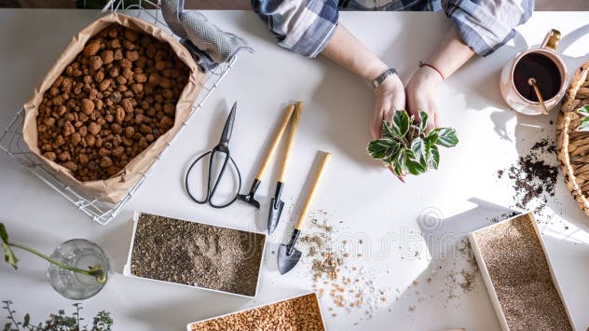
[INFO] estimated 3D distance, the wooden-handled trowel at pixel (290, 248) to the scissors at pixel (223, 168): 173 millimeters
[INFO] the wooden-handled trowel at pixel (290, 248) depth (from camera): 1174 millimeters
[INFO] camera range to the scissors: 1180 millimeters
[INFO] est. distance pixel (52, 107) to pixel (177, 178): 213 millimeters
